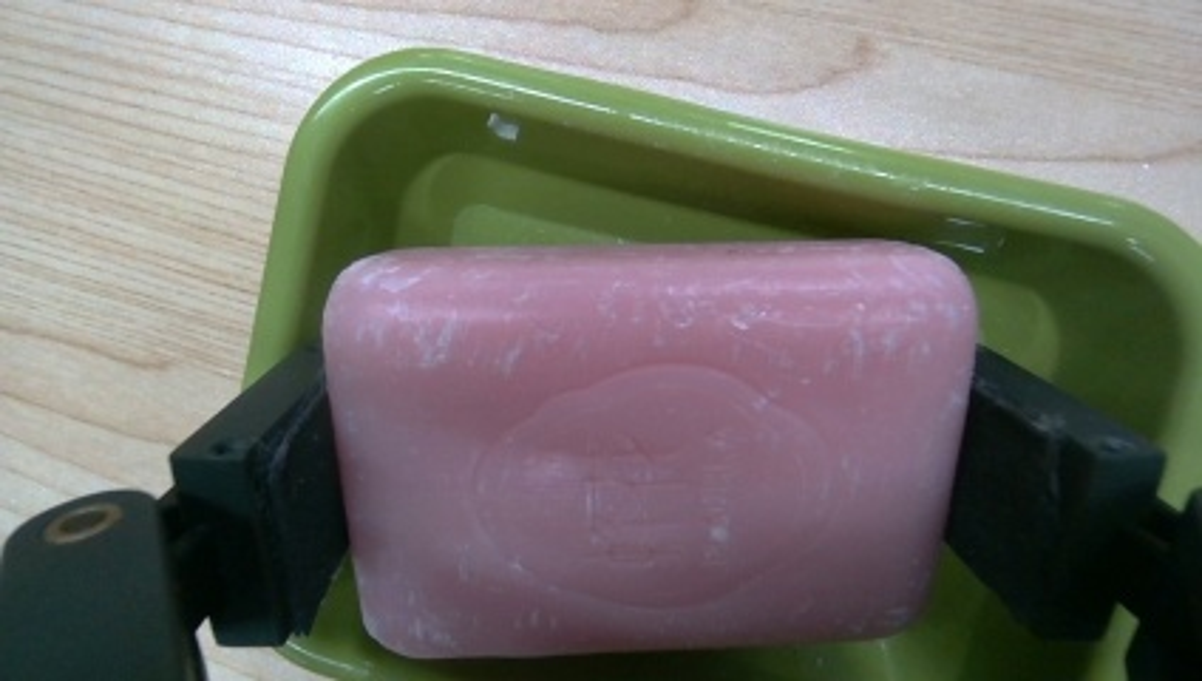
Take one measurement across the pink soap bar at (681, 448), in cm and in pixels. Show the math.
Physical size ≈ 7.3 cm
Opposite edges: (340, 455), (955, 443)
Size in the image = √((955 - 340)² + (455 - 443)²) = 615 px
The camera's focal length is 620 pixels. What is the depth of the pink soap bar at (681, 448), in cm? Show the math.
Depth = focal length × physical size / size in the image = 620 × 7.3 / 615 = 7.4 cm
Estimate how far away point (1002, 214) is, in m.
0.08
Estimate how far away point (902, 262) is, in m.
0.07
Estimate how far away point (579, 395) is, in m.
0.07
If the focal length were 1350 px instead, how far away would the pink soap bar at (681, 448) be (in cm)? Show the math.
Depth = focal length × physical size / size in the image = 1350 × 7.3 / 615 = 16.0 cm
